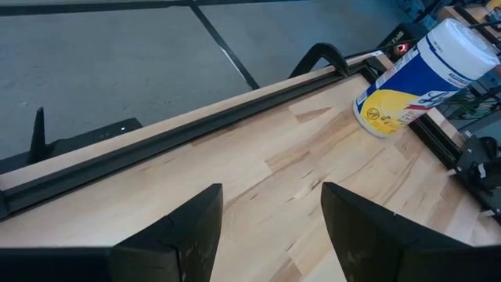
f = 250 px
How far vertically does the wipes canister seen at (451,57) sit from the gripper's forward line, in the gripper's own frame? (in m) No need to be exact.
0.05m up
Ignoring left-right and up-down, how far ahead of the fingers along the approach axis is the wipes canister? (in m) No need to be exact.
0.31m
